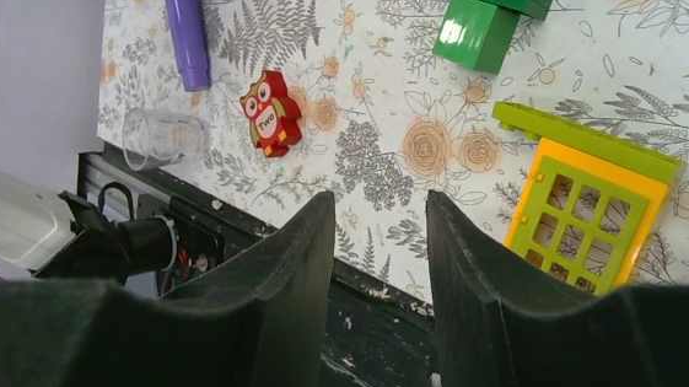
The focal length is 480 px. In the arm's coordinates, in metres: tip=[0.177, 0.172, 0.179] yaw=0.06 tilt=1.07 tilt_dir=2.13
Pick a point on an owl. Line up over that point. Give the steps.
Owl: at (270, 111)
Where the gripper would land: (552, 179)
Offset right in the image ≈ -0.257 m
Offset up in the image ≈ 0.046 m
Image right, in the arm's axes = (cos(yaw), sin(yaw)) = (cos(0.06), sin(0.06)) = (0.998, 0.060)
Image up, in the arm's axes = (-sin(yaw), cos(yaw)) = (-0.060, 0.998)
Move = offset right × image right + offset up × image up = -0.257 × (0.998, 0.060) + 0.046 × (-0.060, 0.998) = (-0.259, 0.030) m
Target = tip + move = (0.177, 0.172) + (-0.259, 0.030) = (-0.082, 0.202) m
Length of the move = √((-0.259)² + 0.030²) = 0.261 m
Already lined up (within 0.02 m)? 0.261 ≥ 0.02, so no
